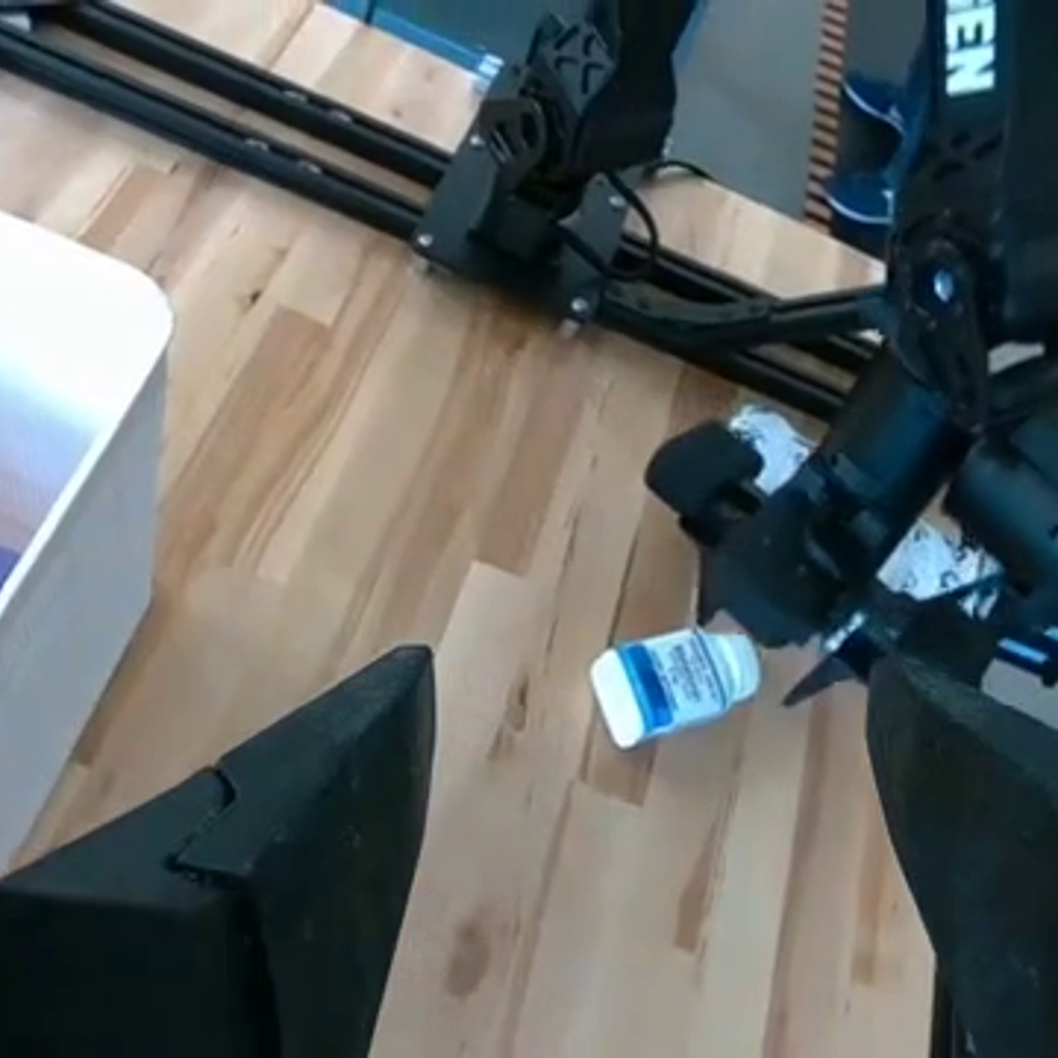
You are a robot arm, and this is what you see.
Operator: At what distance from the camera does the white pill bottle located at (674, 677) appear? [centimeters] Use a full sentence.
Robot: The white pill bottle located at (674, 677) is at a depth of 48.6 centimeters.
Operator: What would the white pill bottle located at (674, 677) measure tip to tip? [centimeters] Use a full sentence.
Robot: A ruler laid along the white pill bottle located at (674, 677) would read about 9.1 centimeters.
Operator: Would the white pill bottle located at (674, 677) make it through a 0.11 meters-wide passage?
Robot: yes
